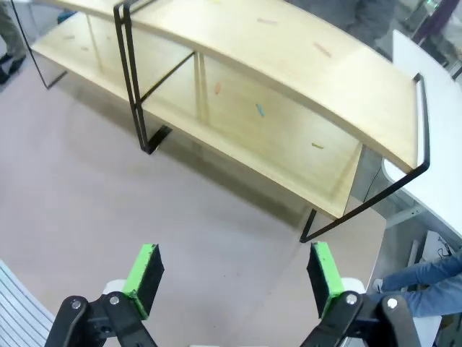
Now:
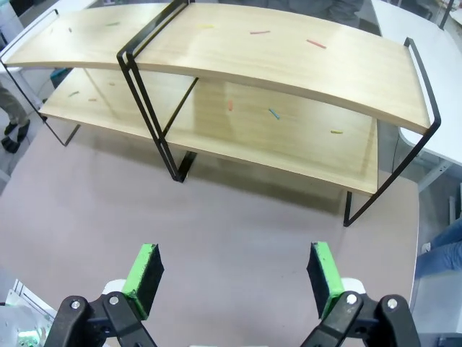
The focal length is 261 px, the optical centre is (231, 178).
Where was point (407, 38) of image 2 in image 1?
[418, 74]
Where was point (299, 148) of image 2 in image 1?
[275, 152]
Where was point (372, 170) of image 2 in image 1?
[343, 195]
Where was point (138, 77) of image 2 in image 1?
[129, 34]
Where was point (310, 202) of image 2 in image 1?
[273, 209]
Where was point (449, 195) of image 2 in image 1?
[414, 238]
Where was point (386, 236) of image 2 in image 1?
[341, 263]
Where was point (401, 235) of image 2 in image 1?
[355, 266]
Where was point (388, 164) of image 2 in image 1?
[362, 193]
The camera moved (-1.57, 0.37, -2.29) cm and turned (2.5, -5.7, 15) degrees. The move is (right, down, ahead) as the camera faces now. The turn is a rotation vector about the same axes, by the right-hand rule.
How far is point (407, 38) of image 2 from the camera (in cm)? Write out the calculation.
In image 1: (418, 74)
Lens distortion: too large to triangulate
Estimated depth ≈ 32.9 cm
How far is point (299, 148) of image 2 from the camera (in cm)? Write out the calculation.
In image 1: (275, 152)
Lens distortion: small
Corrected for the turn = (275, 152) rotated by (-2.5, 5.7, -15) degrees = (295, 149)
Disparity in x = 295 - 299 = -4 px, too small to triangulate
Estimated depth ≈ 45.1 cm
